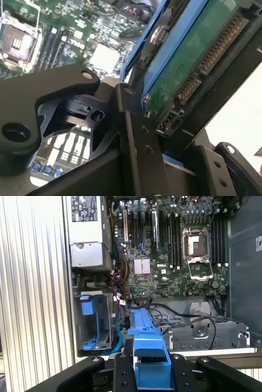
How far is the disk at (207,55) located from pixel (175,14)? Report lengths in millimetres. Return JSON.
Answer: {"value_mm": 47}
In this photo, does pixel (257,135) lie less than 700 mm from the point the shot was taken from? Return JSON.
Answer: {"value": true}
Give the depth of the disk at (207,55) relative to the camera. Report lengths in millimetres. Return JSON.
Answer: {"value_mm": 90}
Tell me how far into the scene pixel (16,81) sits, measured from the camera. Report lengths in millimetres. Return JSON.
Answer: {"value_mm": 83}
